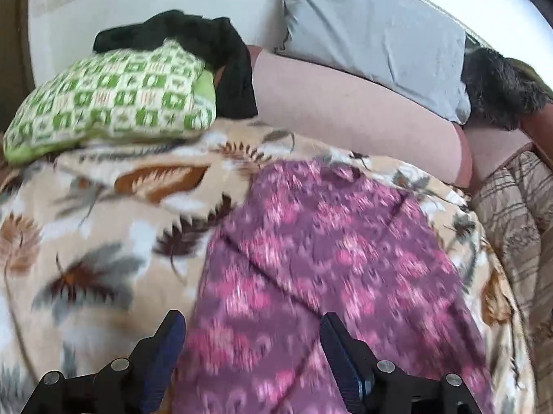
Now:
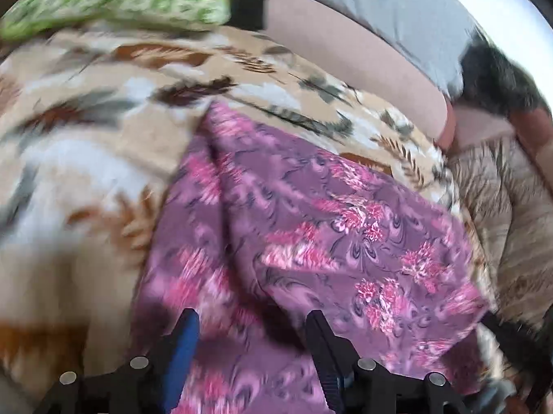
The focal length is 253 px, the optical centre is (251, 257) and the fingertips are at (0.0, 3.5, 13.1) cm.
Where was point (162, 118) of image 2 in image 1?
[168, 276]
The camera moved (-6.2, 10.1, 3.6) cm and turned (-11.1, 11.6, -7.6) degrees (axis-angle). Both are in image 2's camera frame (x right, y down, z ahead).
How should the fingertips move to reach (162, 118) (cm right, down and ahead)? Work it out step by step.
Match in image 1: (168, 276)
Lens distortion: too large to triangulate
Depth by eye ≈ 23.0 cm
Right of the camera ≈ -9.5 cm
Down from the camera ≈ -14.9 cm
From the fingertips = (right, down, depth) - fingertips = (-9.5, -14.9, 23.0) - (0.0, 3.5, 13.1) = (-9.5, -18.4, 9.9) cm
Would the fingertips close on that exact spot? no
